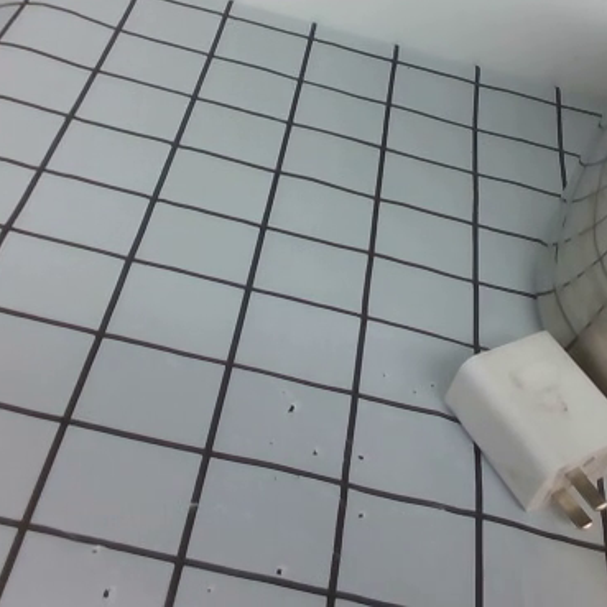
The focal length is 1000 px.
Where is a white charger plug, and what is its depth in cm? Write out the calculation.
Pixel: (545, 426)
Edge pixels: (497, 470), (594, 386)
Span in pixels = √((594 − 497)² + (470 − 386)²) = 128 px
Physical span ≈ 5.8 cm
Depth = focal length × physical span / span in pixels = 1000 × 5.8 / 128 = 45.3 cm
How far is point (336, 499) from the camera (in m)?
0.41
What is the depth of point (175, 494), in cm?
39.0
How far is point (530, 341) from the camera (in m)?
0.46
